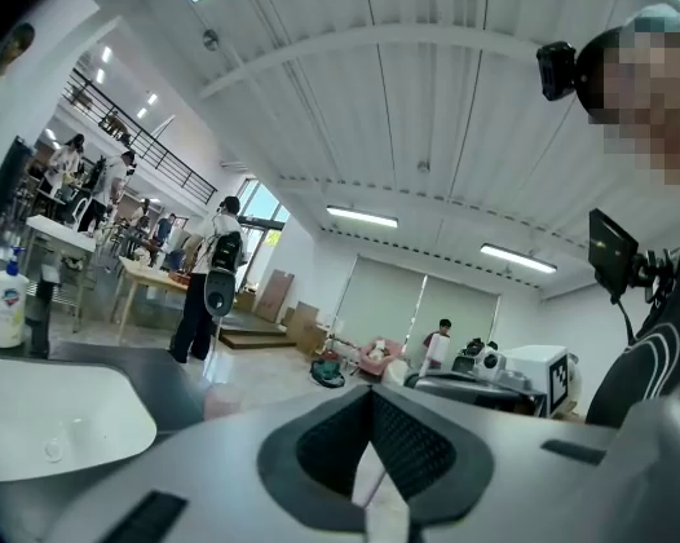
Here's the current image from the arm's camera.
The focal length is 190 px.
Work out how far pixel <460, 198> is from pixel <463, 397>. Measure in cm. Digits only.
253.9
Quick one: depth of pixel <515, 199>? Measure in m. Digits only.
1.595
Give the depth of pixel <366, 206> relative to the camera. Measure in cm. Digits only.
306.3
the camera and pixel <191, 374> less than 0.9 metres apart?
no
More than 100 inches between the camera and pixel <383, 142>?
no
